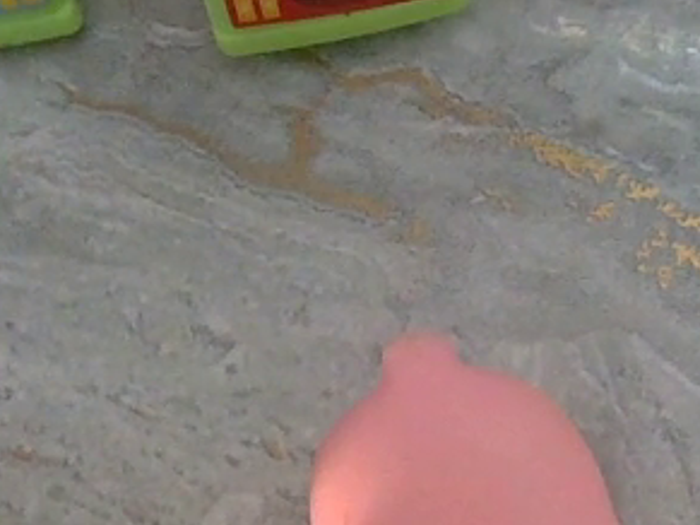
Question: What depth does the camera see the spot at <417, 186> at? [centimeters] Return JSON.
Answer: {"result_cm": 11.4}

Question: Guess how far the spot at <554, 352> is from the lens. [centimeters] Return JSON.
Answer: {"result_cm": 10.6}

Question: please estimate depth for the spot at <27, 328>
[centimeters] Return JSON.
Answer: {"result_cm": 11.6}

